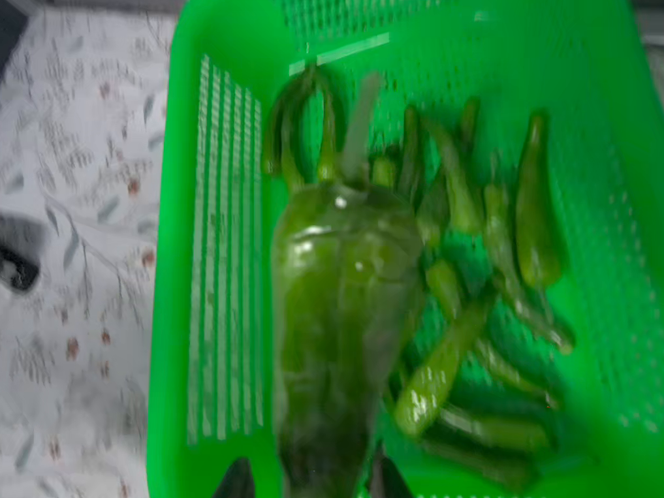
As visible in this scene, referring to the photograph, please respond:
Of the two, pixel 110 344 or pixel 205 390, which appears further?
pixel 110 344

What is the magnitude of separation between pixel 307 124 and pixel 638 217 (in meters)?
0.242

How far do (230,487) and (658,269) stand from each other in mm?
183

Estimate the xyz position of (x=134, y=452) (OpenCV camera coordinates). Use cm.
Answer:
(-15.8, 15.0, 34.8)

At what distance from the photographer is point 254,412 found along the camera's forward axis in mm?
295

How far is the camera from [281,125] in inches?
13.83

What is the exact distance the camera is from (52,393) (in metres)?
0.389

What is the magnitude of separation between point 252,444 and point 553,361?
0.190 meters

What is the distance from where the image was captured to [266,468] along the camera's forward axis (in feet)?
0.915

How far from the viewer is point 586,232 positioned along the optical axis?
0.799ft

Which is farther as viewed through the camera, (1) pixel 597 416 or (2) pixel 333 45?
(2) pixel 333 45

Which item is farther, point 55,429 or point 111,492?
point 55,429

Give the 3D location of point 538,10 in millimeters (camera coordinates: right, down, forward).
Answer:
(129, -140, 277)

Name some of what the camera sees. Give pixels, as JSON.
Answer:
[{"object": "blurred pepper", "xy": [341, 289]}]

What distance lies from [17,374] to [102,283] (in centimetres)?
11.8

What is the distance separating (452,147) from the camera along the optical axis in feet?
0.935

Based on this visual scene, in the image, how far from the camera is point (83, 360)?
15.18 inches

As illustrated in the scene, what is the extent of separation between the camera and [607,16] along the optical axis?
0.208 metres
